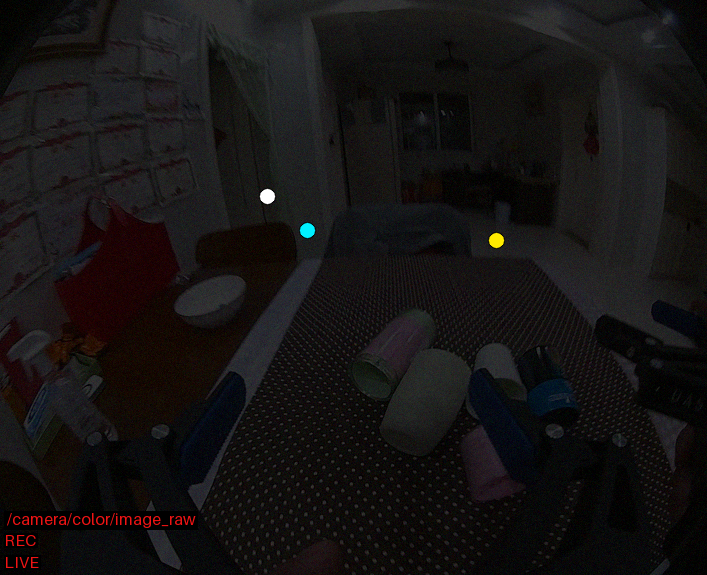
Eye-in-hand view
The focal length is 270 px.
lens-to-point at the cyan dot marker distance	257 centimetres
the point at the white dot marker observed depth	230 centimetres
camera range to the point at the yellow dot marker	293 centimetres
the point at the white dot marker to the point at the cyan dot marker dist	52 centimetres
